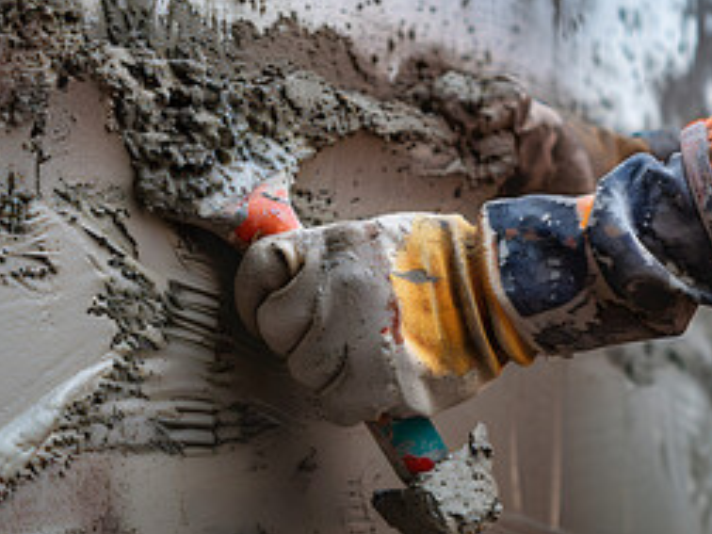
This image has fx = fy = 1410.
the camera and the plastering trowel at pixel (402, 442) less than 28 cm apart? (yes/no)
No
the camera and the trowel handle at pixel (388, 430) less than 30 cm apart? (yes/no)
No
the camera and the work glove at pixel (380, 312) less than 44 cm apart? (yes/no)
No
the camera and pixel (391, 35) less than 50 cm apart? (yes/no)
No
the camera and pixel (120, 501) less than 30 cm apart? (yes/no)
No
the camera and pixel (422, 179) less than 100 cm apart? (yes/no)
Yes
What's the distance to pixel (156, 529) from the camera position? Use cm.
I'd say 65 cm.
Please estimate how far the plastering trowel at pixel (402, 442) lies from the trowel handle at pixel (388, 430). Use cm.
Looks like 1 cm.
